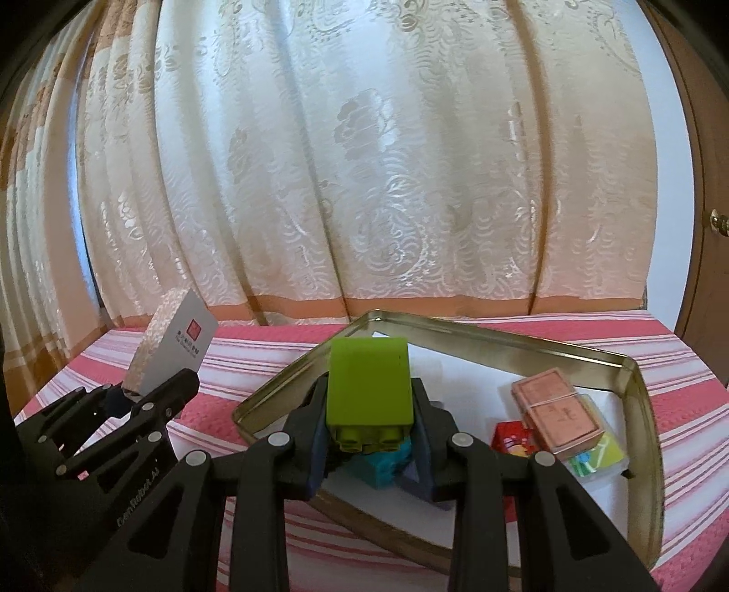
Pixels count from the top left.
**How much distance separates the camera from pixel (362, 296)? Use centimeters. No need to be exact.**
39

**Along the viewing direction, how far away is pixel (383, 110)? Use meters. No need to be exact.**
0.26

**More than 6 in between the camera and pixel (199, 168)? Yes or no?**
yes

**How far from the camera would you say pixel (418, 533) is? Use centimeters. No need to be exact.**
13

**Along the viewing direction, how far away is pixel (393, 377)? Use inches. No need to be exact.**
4

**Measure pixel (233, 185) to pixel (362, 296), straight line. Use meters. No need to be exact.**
0.26

